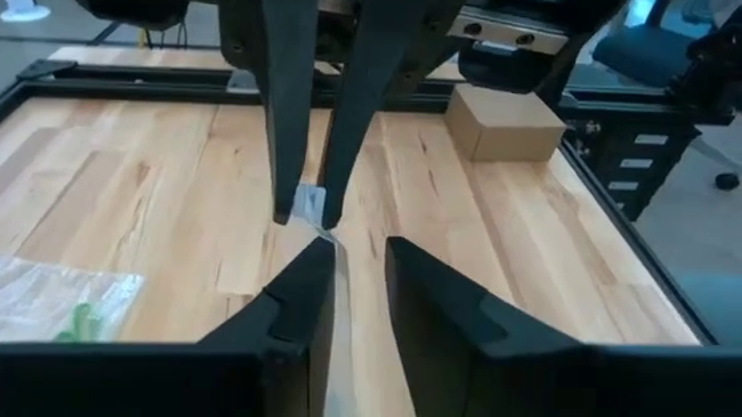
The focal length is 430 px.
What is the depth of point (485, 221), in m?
0.445
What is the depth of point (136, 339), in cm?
32.5
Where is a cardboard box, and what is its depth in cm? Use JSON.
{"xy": [506, 120], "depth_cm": 51.2}
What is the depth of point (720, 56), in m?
0.587
